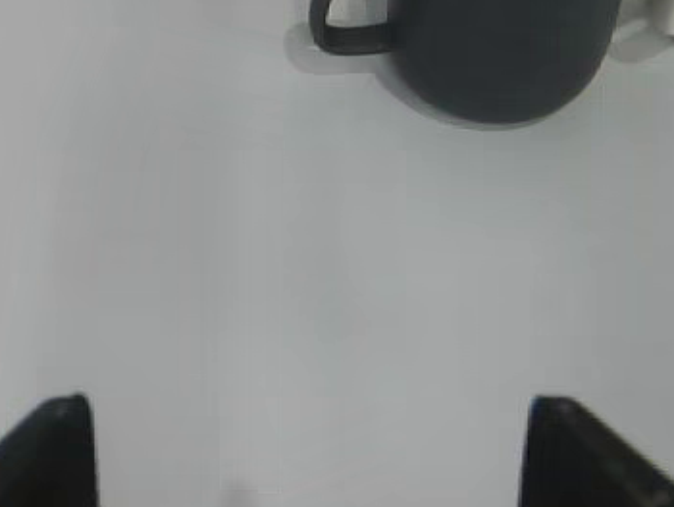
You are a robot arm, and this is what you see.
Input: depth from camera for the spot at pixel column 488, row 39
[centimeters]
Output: Maybe 34.6 centimeters.
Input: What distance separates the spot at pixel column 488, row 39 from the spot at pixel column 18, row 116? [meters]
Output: Estimated: 0.190 meters.
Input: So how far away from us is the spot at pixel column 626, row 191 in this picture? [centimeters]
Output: The depth is 36.8 centimeters.
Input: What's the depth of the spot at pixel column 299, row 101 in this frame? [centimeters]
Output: Approximately 39.1 centimeters.
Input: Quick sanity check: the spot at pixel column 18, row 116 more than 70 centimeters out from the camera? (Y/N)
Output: N
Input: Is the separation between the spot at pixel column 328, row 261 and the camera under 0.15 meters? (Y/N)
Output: N
